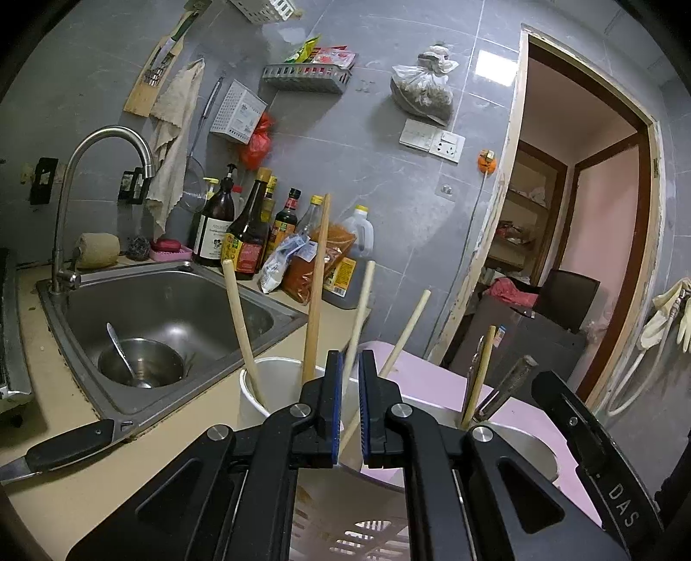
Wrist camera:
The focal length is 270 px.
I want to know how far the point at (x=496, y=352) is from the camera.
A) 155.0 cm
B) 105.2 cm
B

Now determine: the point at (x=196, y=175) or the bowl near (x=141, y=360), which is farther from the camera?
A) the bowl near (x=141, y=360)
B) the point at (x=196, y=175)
B

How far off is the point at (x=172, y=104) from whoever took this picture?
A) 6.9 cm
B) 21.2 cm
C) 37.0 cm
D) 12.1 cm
C

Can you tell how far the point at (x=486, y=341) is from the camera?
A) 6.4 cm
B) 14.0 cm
B

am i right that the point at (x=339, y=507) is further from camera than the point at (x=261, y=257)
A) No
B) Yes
A

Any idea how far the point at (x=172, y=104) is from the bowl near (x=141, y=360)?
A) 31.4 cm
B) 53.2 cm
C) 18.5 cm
B

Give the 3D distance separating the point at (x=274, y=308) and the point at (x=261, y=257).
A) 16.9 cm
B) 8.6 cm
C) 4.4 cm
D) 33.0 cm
A

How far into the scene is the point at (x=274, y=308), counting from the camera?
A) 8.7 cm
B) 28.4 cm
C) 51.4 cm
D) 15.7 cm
C

